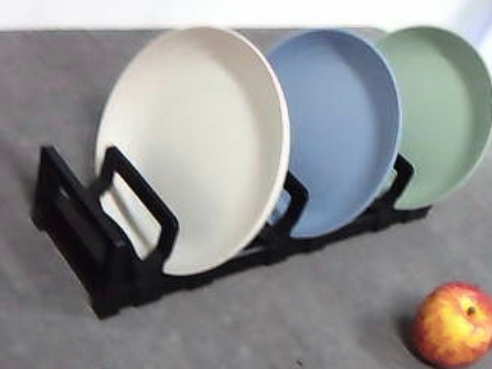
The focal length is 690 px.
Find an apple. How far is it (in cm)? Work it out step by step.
Pixel: (457, 319)
Edges: (437, 364), (476, 287)
Span in pixels = sqrt((476 - 437)^2 + (364 - 287)^2) = 86 px
True span: about 7.8 cm
Distance from the camera = focal length * true span / span in pixels = 690 * 7.8 / 86 = 62.6 cm
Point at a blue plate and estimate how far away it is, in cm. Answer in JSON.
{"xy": [335, 78], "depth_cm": 66.4}
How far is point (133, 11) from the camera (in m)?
0.884
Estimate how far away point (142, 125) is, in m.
0.603
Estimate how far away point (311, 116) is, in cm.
67.8
